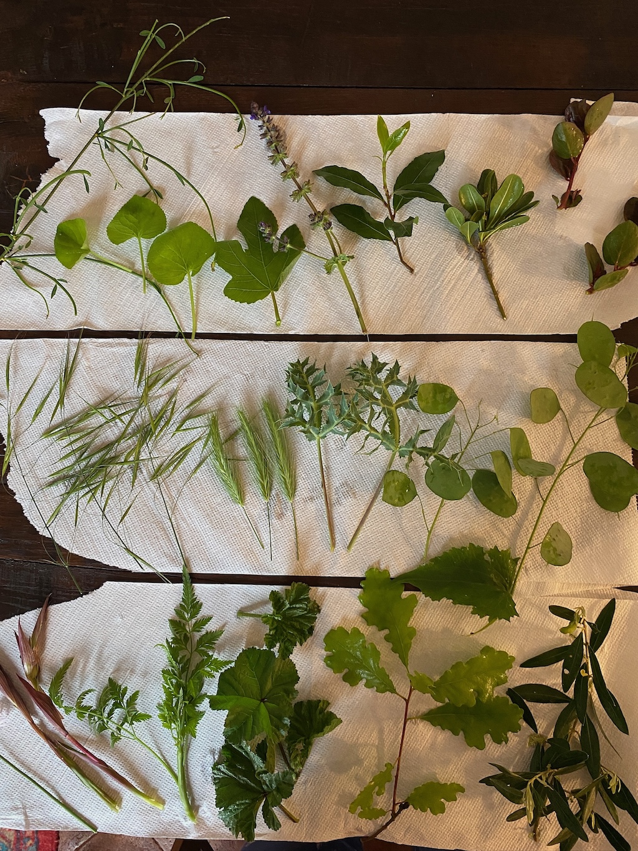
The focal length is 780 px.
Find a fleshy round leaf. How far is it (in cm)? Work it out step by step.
Location: (179, 253)
Opposite edges: (151, 274), (207, 232)
Apparent size = √((207 − 151)² + (274 − 232)²) = 70 px
Real size ≈ 7.7 cm
Depth = focal length × real size ÷ apparent size = 780 × 7.7 ÷ 70 = 85.8 cm
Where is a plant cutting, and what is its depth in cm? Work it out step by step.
Location: (447, 690)
Opposite edges: (375, 568), (444, 810)
Apparent size = √((444 − 375)² + (810 − 568)²) = 252 px
Real size ≈ 26.9 cm
Depth = focal length × real size ÷ apparent size = 780 × 26.9 ÷ 252 = 83.3 cm
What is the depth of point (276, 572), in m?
0.871
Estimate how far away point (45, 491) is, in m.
0.885
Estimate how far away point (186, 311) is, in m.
0.891
